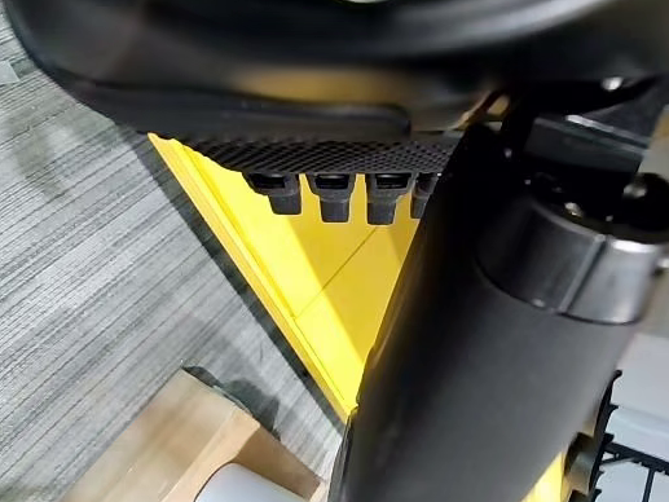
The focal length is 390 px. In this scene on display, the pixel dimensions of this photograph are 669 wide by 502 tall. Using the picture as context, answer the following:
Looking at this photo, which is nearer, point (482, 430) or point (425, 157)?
point (482, 430)

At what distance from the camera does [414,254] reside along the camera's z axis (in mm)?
67

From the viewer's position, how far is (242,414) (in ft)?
2.127

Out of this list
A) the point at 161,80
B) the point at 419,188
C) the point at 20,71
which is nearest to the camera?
the point at 161,80

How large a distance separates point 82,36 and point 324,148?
0.148 ft

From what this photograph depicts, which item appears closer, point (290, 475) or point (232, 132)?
point (232, 132)

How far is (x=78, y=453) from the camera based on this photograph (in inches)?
26.40

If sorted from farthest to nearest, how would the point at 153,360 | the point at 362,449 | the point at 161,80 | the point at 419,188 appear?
the point at 153,360
the point at 419,188
the point at 362,449
the point at 161,80

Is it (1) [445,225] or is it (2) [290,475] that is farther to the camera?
(2) [290,475]

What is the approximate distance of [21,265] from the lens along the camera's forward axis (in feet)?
1.885

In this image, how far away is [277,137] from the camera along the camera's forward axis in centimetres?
6.9

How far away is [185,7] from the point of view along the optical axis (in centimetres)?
4.7

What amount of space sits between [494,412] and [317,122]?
0.053 metres

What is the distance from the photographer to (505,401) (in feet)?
0.194

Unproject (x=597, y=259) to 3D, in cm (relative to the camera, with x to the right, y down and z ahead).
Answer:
(3.4, 0.1, 4.8)

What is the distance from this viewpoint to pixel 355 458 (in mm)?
81

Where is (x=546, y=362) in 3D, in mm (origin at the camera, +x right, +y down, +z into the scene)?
(31, 16, 55)

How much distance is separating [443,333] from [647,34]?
0.046 m

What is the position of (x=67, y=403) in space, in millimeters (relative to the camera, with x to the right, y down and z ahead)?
(-415, 238, 647)

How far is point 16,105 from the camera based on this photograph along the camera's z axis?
0.535 meters

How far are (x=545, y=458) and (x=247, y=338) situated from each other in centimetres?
85.9

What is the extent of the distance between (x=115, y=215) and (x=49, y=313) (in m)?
0.169

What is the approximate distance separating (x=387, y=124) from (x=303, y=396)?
1.095 meters
